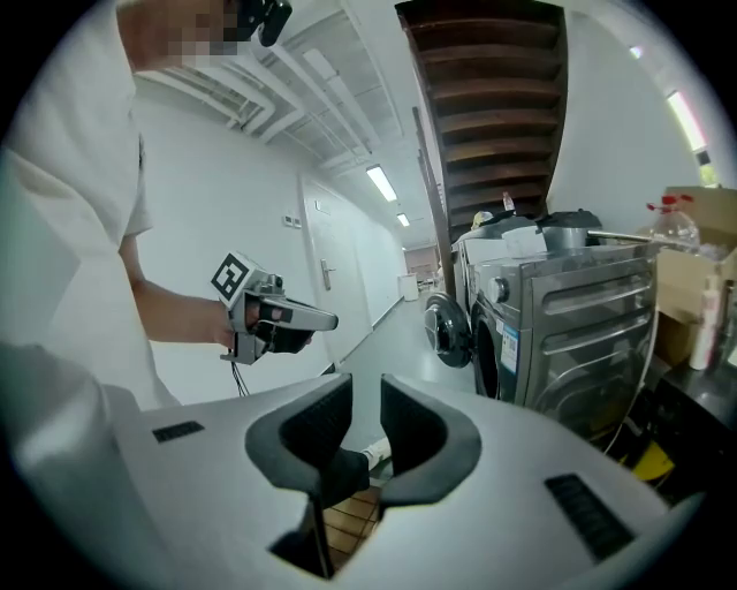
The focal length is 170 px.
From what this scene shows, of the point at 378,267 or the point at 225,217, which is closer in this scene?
the point at 225,217

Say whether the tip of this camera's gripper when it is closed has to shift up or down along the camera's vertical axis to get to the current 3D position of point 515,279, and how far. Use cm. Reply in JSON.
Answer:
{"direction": "up", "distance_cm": 8.0}

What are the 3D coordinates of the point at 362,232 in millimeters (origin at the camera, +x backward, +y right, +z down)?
(-2946, -132, -1052)

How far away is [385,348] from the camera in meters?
2.070

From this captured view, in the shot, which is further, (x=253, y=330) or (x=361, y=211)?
(x=361, y=211)

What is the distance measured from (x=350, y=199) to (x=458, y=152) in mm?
1883

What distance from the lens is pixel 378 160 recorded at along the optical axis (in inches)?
89.66

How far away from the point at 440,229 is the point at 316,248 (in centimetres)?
151.3

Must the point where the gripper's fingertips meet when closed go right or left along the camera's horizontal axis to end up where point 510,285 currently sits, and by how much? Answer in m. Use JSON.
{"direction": "right", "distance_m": 0.319}

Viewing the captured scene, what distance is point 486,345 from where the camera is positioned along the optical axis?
28.80 inches

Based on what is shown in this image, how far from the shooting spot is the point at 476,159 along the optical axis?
4.022 feet

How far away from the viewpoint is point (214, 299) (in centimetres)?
79.0

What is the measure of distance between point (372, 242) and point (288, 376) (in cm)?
277.5

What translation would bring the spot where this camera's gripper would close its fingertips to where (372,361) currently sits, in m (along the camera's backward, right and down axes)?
(-1.690, 0.037, 0.685)

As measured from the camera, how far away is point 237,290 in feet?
0.636

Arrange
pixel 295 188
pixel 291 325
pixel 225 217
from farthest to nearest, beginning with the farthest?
pixel 295 188 > pixel 225 217 > pixel 291 325

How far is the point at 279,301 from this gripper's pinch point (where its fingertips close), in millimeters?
169

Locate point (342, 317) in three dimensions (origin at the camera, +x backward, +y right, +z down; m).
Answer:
(-2.002, -0.316, 0.291)

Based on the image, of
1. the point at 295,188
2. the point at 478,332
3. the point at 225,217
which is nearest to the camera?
the point at 478,332

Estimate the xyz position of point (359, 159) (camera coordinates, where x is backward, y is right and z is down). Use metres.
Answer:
(-1.987, -0.131, -1.765)

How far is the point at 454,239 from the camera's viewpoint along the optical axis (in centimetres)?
205.7

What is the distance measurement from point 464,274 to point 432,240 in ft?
11.472

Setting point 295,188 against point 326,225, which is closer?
point 295,188

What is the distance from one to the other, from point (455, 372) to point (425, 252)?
366.6 cm

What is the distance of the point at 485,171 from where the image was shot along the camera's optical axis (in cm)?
133.1

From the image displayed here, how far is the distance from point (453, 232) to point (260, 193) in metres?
2.104

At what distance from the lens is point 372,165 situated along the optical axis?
2154 mm
